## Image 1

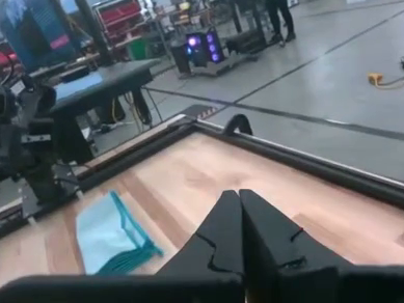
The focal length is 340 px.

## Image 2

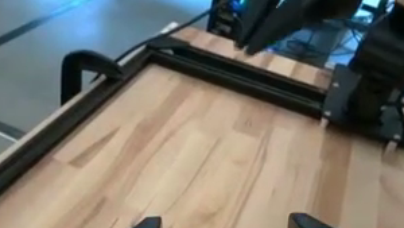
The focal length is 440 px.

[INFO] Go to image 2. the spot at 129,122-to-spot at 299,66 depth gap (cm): 24
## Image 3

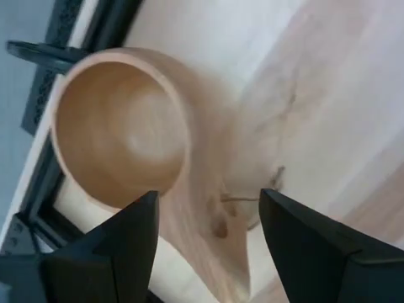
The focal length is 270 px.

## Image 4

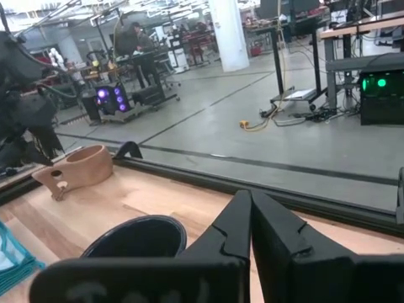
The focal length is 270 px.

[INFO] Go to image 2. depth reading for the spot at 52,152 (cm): 54
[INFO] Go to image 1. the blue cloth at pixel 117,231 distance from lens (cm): 54
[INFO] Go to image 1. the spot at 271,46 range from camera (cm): 520
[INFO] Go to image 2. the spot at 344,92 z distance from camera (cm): 75
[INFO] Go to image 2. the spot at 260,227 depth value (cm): 50
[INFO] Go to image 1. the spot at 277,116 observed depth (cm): 302
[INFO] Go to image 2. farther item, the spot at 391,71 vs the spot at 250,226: spot at 391,71
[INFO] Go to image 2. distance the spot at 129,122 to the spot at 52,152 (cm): 12
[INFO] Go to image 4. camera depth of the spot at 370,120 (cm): 244
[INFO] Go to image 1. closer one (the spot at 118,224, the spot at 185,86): spot at 118,224
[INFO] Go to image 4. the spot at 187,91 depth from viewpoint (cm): 546
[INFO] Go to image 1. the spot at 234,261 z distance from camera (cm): 6
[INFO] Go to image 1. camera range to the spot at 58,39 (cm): 96
